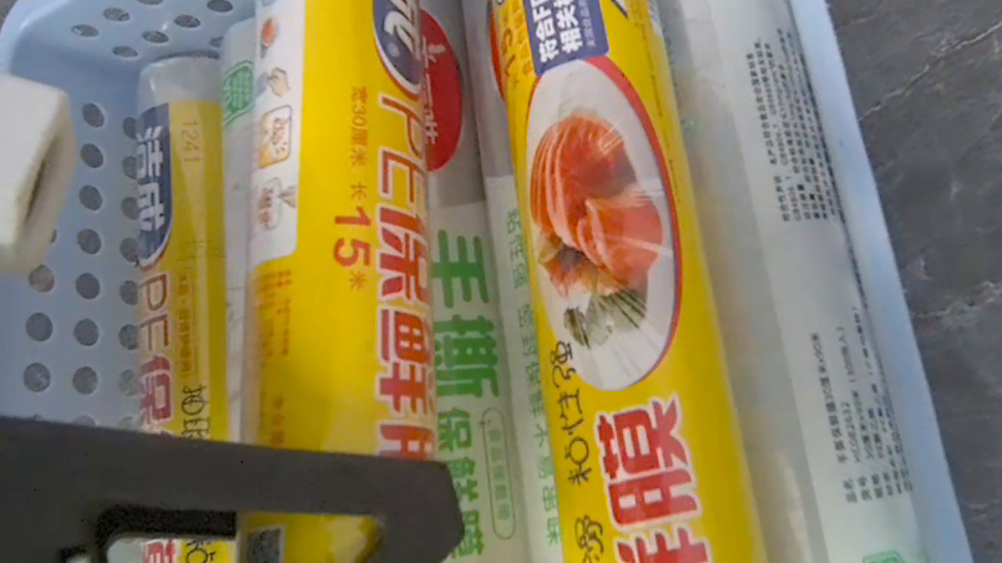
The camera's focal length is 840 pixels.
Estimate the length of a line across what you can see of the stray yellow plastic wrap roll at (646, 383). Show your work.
True size ≈ 3.7 cm
Opposite edges: (547, 400), (724, 371)
Size in the image = √((724 - 547)² + (400 - 371)²) = 179 px
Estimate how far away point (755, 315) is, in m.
0.193
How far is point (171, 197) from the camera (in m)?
0.281
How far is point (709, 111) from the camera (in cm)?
20.8
